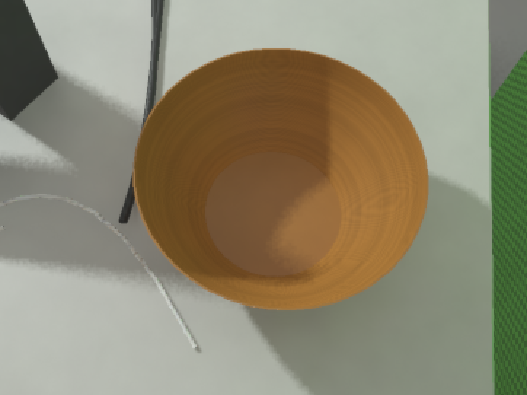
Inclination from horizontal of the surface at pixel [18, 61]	90 degrees
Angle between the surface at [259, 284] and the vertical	35 degrees
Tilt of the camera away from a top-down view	25 degrees
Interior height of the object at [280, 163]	76 mm
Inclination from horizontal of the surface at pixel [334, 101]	62 degrees
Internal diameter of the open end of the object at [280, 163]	188 mm
